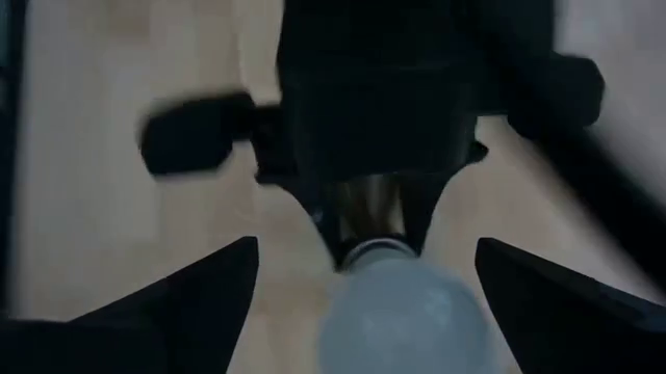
[request] Determine whether the spot at pixel (109,135) is positioned at a distance of less than 20 cm from the camera. Yes or no?
[reply] No
[request] what is distance of the spot at pixel (94,75) to the camera
(in centimetres) Use a full sentence.
[reply] The camera depth at the spot at pixel (94,75) is 32.2 cm.
[request] whether the spot at pixel (445,334) is farther from the viewer than the spot at pixel (364,251)
Yes or no?
[reply] No
[request] distance from camera to the spot at pixel (256,68)? (in centimetres) Use a full sentence.
[reply] The camera depth at the spot at pixel (256,68) is 33.0 cm.
[request] What's the straight distance from the spot at pixel (445,334) over to the spot at pixel (109,135)? (in centimetres) Use a full sentence.
[reply] As the crow flies, the spot at pixel (445,334) to the spot at pixel (109,135) is 33.1 cm.
[request] how far away is the spot at pixel (563,121) from the camera in this shot
(in centimetres) Use a full sentence.
[reply] The distance between the lens and the spot at pixel (563,121) is 13.3 cm.
[request] What's the distance to the spot at pixel (643,88) from the camera position? (in centimetres) Use a full sentence.
[reply] The spot at pixel (643,88) has a depth from the camera of 34.2 cm.
[request] Find the real distance, not the image one, between the spot at pixel (94,75) and the spot at pixel (256,68). (in centimetres) Use a full sentence.
[reply] The direct distance between the spot at pixel (94,75) and the spot at pixel (256,68) works out to 15.5 cm.
